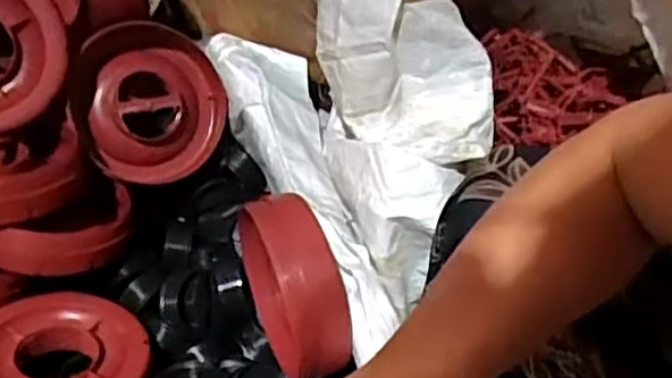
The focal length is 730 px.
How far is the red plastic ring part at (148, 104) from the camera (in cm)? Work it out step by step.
Edges: (146, 21), (147, 186)
Physical size: about 17.5 cm
Size in the image = sqrt((147 - 146)^2 + (186 - 21)^2) = 165 px
Distance = focal length * physical size / size in the image = 730 * 17.5 / 165 = 77.4 cm
